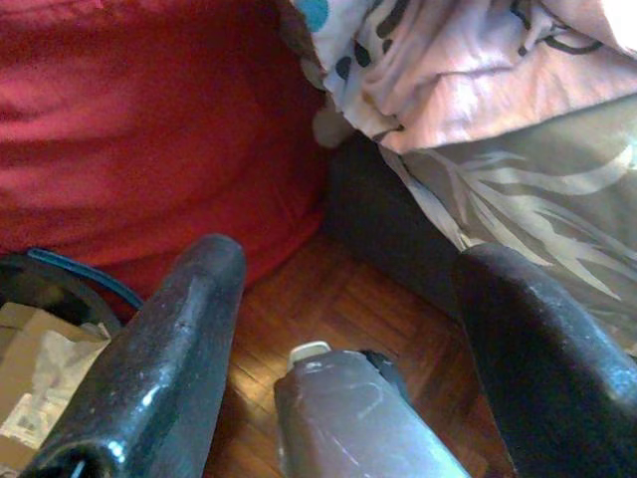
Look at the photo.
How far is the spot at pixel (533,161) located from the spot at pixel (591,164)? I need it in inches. Looks like 1.4 inches.
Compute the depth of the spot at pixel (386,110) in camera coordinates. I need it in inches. Maybe 11.5 inches.
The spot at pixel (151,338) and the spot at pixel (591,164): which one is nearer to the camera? The nearer one is the spot at pixel (151,338).
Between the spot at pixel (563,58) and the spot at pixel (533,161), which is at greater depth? The spot at pixel (533,161) sits farther back.
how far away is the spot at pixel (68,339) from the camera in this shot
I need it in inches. Looks like 16.1 inches.
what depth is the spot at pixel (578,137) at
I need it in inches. 10.5 inches or so.
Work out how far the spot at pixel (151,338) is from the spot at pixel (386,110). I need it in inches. Approximately 10.5 inches.
